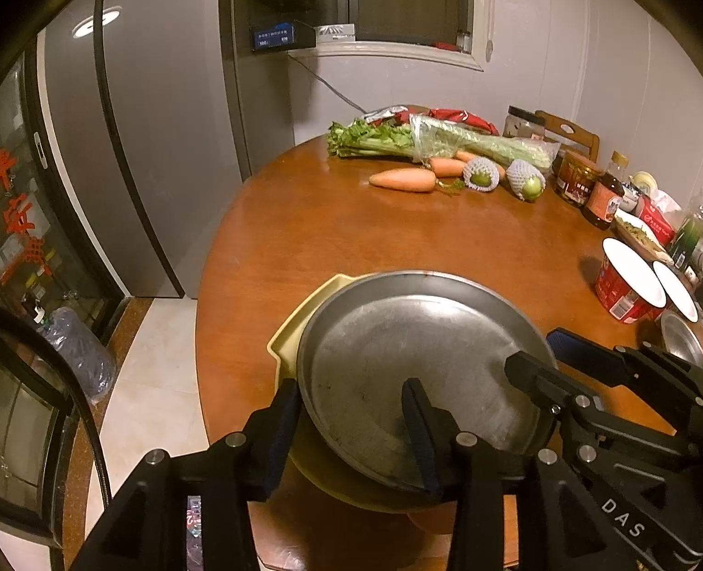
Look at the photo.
**Question:** distance from camera to the point at (334, 379)? Use inches.
**Answer:** The camera is separated from the point at (334, 379) by 5.1 inches.

**Question:** How far does the point at (309, 236) lie from the point of view of this shot? Use inches.
**Answer:** The estimated depth of the point at (309, 236) from the camera is 11.3 inches.

**Question:** Work out which of the point at (285, 499) and the point at (162, 164) is closer to the camera.
**Answer:** For the point at (285, 499) versus the point at (162, 164), closer to the camera is the point at (285, 499).

**Question:** is the camera less than 4 inches away from the point at (225, 305)
(Y/N)
**Answer:** N

**Question:** Compute the depth of the point at (195, 401) in camera coordinates. Use inches.
**Answer:** The photo places the point at (195, 401) at a depth of 34.6 inches.

**Question:** Compute the depth of the point at (117, 279) in camera coordinates. Use inches.
**Answer:** Relative to the camera, the point at (117, 279) sits at a depth of 45.4 inches.

